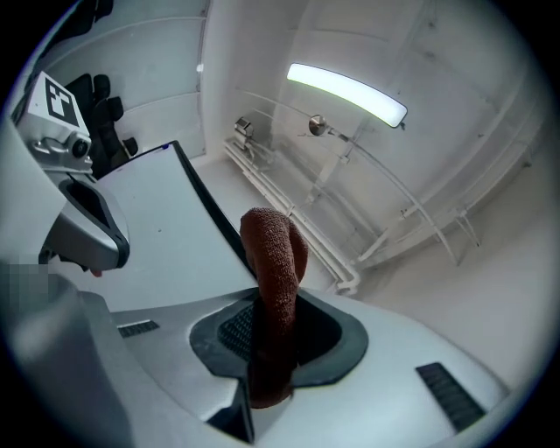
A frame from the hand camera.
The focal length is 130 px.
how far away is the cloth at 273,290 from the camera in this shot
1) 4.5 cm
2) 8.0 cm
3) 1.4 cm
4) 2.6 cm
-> 2) 8.0 cm
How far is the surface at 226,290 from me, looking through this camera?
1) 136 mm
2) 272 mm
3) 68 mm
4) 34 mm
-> 1) 136 mm
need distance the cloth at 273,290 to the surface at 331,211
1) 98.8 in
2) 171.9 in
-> 1) 98.8 in
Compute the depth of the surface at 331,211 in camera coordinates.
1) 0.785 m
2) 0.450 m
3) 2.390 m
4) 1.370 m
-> 3) 2.390 m
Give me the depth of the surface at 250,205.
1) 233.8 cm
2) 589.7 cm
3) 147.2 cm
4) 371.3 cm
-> 1) 233.8 cm
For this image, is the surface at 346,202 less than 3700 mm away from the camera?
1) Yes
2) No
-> 1) Yes
